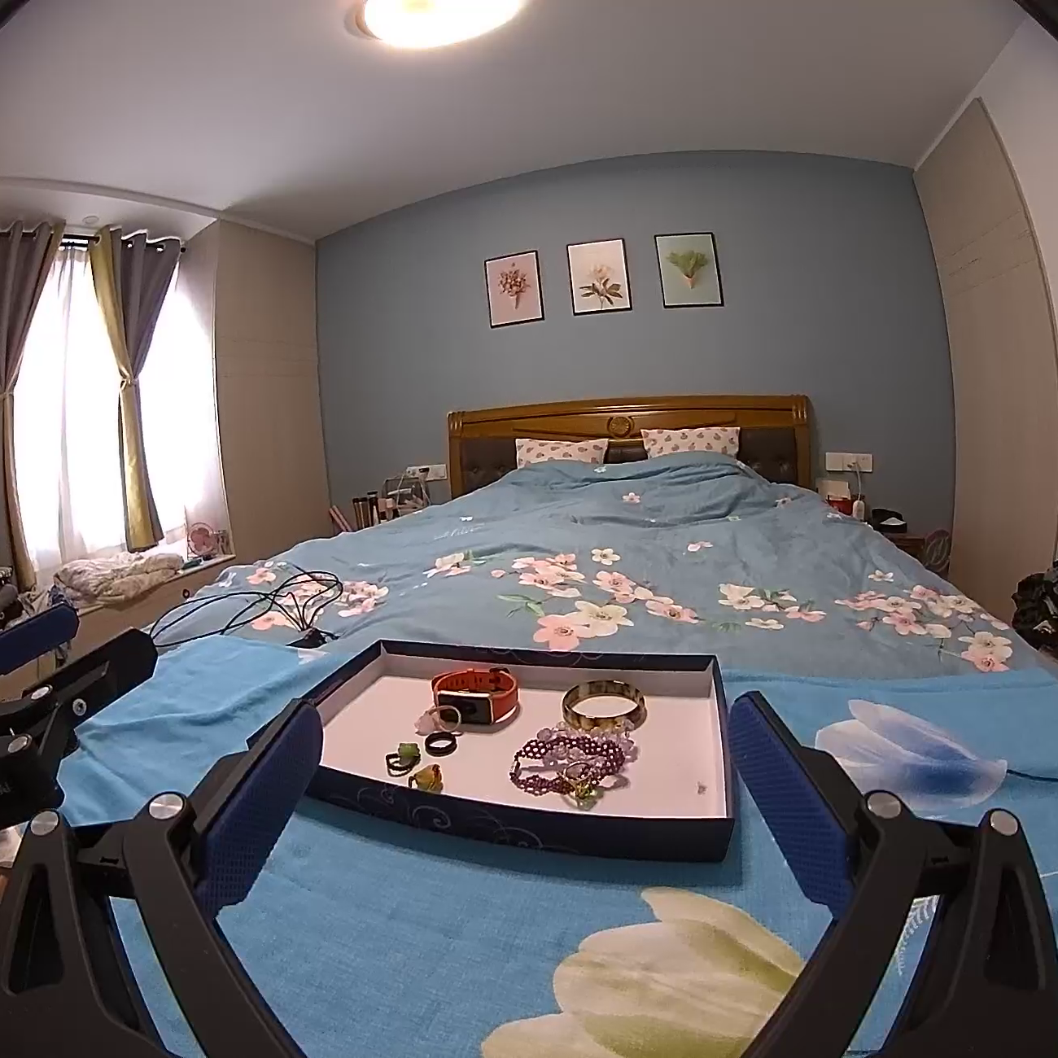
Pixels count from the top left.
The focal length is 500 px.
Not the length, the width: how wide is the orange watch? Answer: 0.062m.
